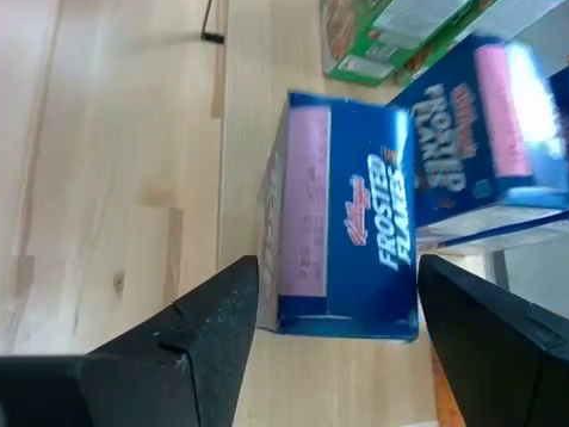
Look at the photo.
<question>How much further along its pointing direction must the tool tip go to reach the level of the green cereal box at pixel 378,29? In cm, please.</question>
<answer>15.0 centimetres ahead.</answer>
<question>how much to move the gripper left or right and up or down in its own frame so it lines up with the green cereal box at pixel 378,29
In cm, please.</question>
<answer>It's 2.7 centimetres right and 7.6 centimetres up.</answer>
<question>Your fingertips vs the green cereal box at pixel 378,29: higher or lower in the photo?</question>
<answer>The fingertips are lower in the photo.</answer>
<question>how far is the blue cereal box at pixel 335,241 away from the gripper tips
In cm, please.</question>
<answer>The gap is 1.3 centimetres.</answer>
